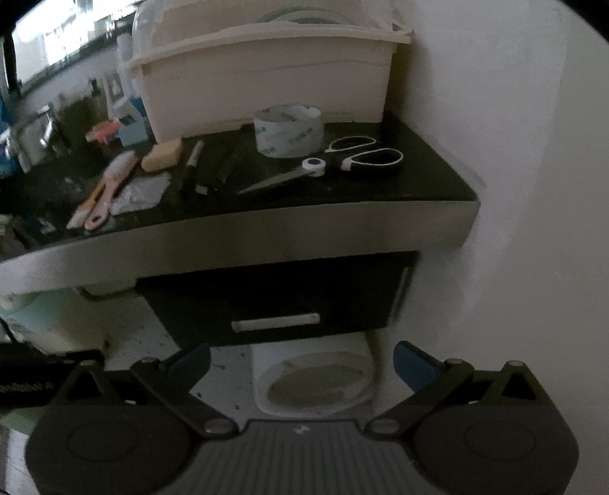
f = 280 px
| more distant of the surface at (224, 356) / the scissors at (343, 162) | the surface at (224, 356) |
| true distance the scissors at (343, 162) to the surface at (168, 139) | 28.5 cm |
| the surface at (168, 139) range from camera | 36.6 cm |
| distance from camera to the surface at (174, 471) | 4.0 cm |
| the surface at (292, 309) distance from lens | 46.4 cm |
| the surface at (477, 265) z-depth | 28.2 cm |
